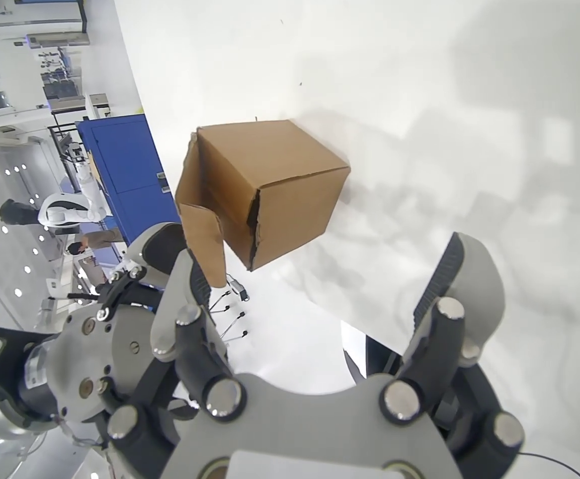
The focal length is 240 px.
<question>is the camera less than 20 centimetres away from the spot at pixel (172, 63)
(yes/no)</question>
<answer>No.</answer>
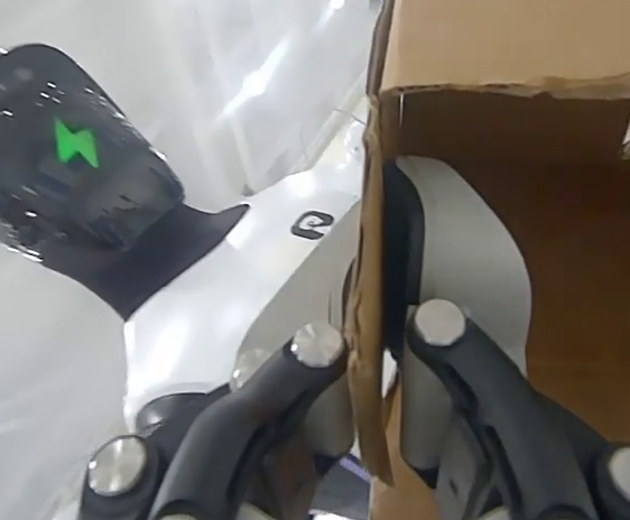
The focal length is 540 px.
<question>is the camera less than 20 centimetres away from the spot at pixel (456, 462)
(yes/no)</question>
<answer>Yes.</answer>
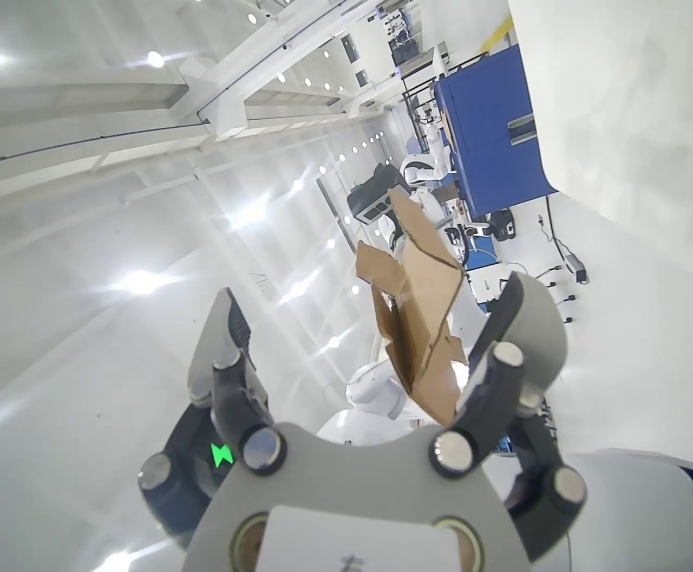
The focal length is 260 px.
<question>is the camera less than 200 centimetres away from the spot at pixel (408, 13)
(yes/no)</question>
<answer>No.</answer>
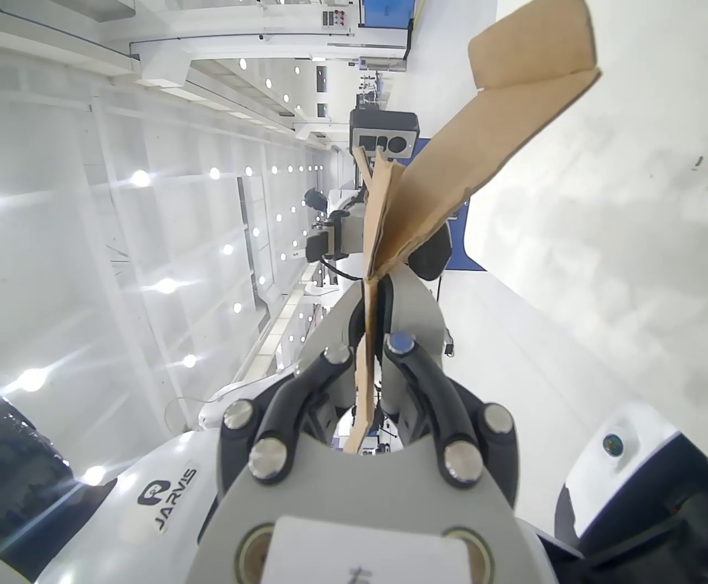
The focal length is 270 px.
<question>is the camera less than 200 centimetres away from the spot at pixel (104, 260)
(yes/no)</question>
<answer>No.</answer>
